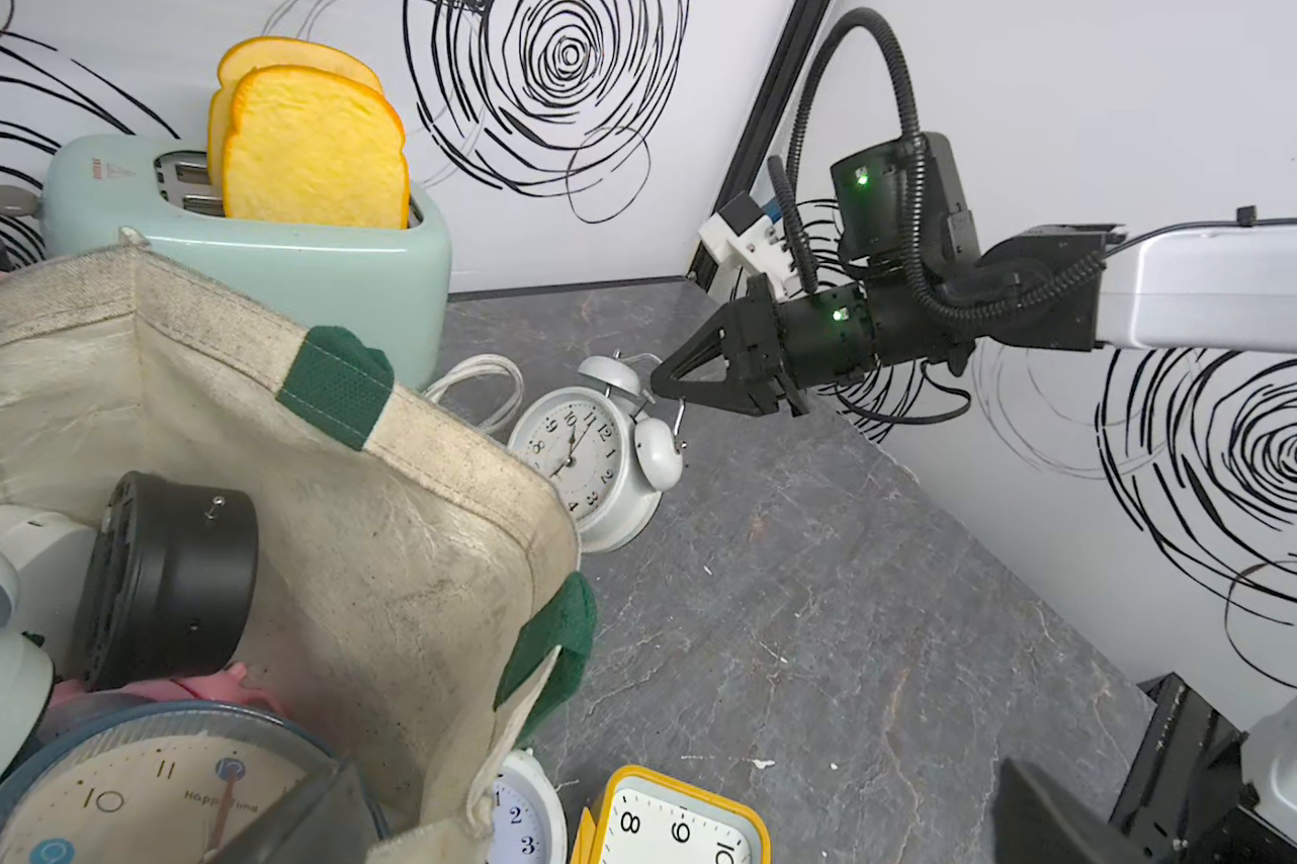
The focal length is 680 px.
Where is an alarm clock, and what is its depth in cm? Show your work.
Location: (588, 433)
Opposite edges: (559, 390), (651, 517)
Apparent span = √((651 - 559)² + (517 - 390)²) = 157 px
Actual span ≈ 10.0 cm
Distance = focal length · actual span / apparent span = 680 · 10.0 / 157 = 43.3 cm
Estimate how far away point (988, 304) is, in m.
0.370
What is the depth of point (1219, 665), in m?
0.658
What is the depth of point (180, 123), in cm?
52.2
